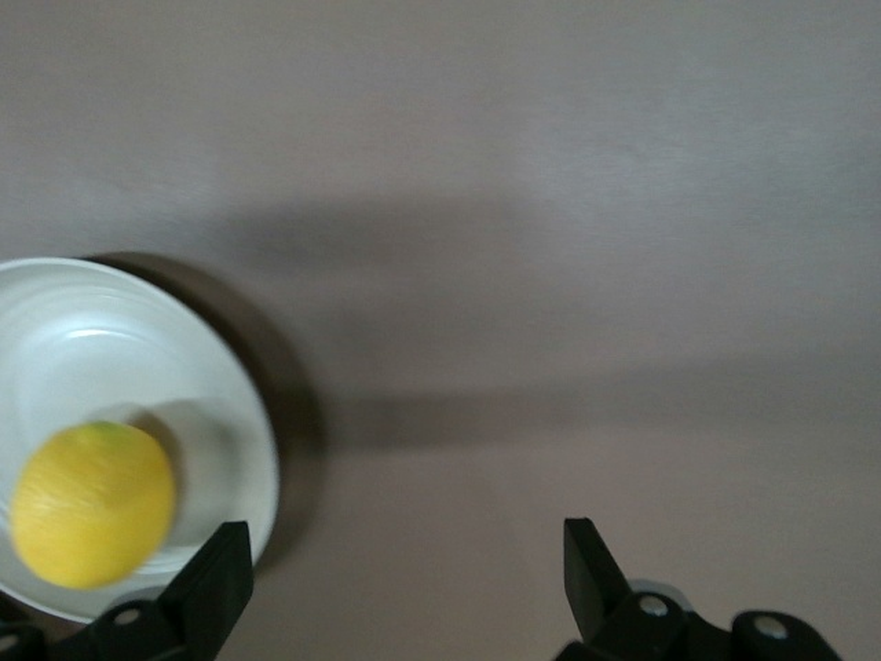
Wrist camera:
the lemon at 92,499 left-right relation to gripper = left
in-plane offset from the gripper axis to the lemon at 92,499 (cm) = left by 14.3, down by 2.1
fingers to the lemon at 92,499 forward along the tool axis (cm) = 6.7
